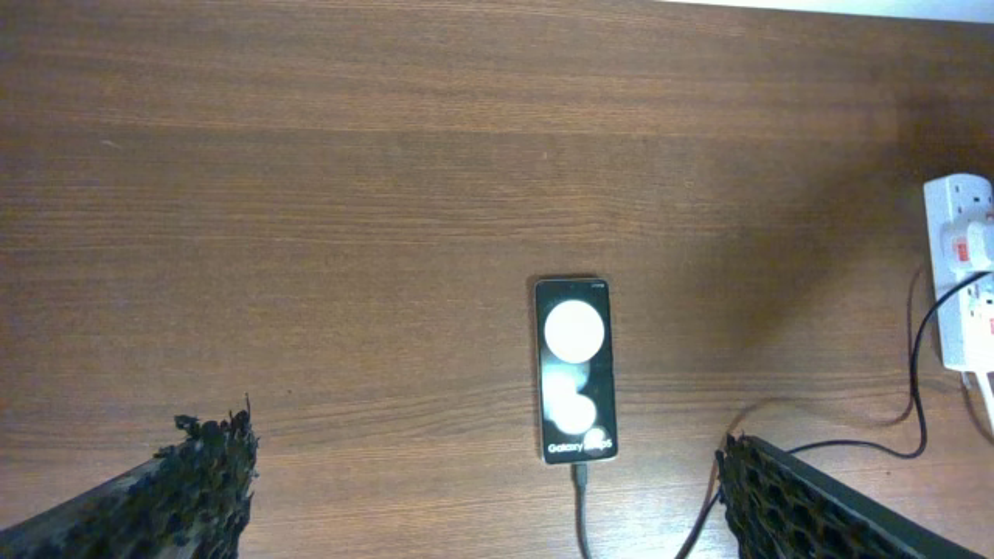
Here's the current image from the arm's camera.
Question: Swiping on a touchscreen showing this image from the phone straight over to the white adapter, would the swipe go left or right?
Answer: right

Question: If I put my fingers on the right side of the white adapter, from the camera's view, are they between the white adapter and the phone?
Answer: no

